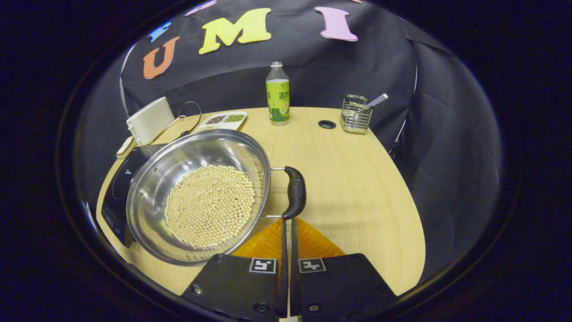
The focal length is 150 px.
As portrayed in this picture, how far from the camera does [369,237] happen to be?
0.16m

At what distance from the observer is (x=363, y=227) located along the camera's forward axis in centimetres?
17.4

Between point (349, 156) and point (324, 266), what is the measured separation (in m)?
0.28

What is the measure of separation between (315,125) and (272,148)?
6.53 inches

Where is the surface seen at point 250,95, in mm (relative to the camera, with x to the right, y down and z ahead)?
(-173, -367, 587)

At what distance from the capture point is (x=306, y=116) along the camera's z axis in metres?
0.46

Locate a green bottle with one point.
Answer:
(277, 94)

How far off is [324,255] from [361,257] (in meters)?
0.03

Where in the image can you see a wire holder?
(355, 114)

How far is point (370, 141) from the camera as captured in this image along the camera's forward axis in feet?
1.11

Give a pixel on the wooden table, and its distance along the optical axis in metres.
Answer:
(357, 187), 0.231 metres

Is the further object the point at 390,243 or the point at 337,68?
the point at 337,68

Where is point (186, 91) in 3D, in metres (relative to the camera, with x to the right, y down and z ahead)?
(-0.539, -0.441, 0.523)

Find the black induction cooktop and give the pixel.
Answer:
[116,179]

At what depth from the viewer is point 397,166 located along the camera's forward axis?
0.70 meters

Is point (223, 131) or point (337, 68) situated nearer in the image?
point (223, 131)

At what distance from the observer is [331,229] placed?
0.18 metres

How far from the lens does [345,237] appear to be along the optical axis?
0.17m

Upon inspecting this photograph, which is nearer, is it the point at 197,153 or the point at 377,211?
the point at 377,211

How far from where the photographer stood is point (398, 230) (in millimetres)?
155

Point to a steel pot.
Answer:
(151,179)

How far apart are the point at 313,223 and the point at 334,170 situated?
127 mm
